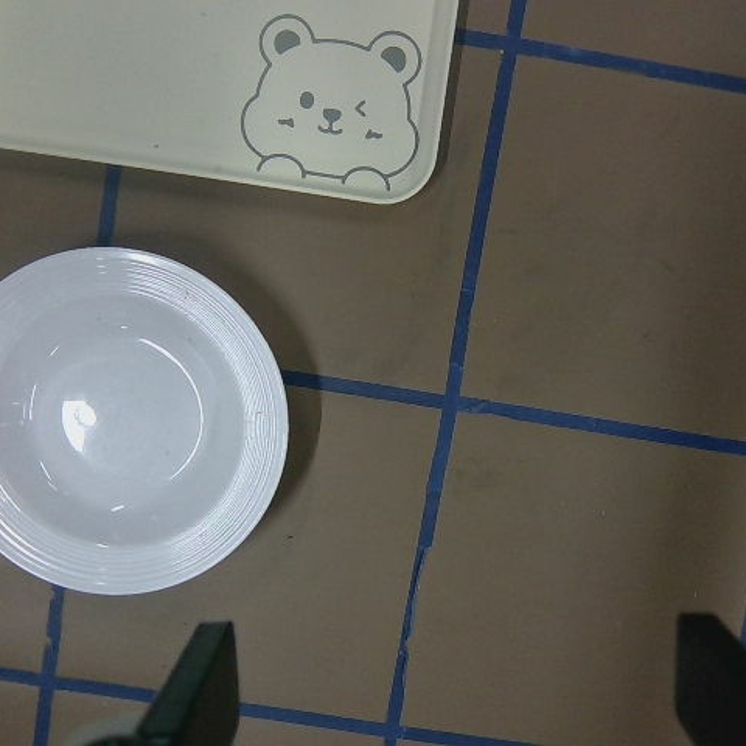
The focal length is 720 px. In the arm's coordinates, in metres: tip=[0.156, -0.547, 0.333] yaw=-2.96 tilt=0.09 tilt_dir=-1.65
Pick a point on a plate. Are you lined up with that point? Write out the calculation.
Plate: at (112, 411)
Going straight down, the gripper lands at: (406, 444)
Gap right in the image ≈ -0.195 m
Gap up in the image ≈ 0.029 m
Image right, in the arm's axes = (cos(yaw), sin(yaw)) = (cos(-2.96), sin(-2.96)) = (-0.984, -0.181)
Image up, in the arm's axes = (-sin(yaw), cos(yaw)) = (0.181, -0.984)
Move = gap right * image right + gap up * image up = -0.195 * (-0.984, -0.181) + 0.029 * (0.181, -0.984) = (0.197, 0.007) m
Goal = tip + move = (0.156, -0.547) + (0.197, 0.007) = (0.353, -0.540) m
Distance to move = sqrt(0.197^2 + 0.007^2) = 0.197 m
Lined up (within 0.02 m)? 0.197 >= 0.02, so no
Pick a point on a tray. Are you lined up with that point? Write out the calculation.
Tray: at (317, 97)
Going straight down, the gripper lands at: (406, 444)
Gap right in the image ≈ -0.053 m
Gap up in the image ≈ 0.230 m
Image right, in the arm's axes = (cos(yaw), sin(yaw)) = (cos(-2.96), sin(-2.96)) = (-0.984, -0.181)
Image up, in the arm's axes = (-sin(yaw), cos(yaw)) = (0.181, -0.984)
Move = gap right * image right + gap up * image up = -0.053 * (-0.984, -0.181) + 0.230 * (0.181, -0.984) = (0.094, -0.217) m
Goal = tip + move = (0.156, -0.547) + (0.094, -0.217) = (0.250, -0.764) m
Distance to move = sqrt(0.094^2 + (-0.217)^2) = 0.236 m
Lined up (within 0.02 m)? 0.236 >= 0.02, so no
